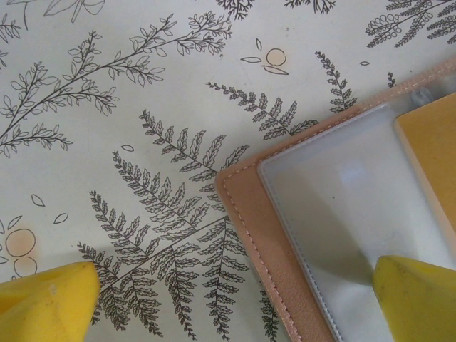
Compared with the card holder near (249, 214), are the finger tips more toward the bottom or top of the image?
Bottom.
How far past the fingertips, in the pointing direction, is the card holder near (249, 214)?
~0.7 inches.
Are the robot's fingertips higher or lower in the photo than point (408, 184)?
Lower.
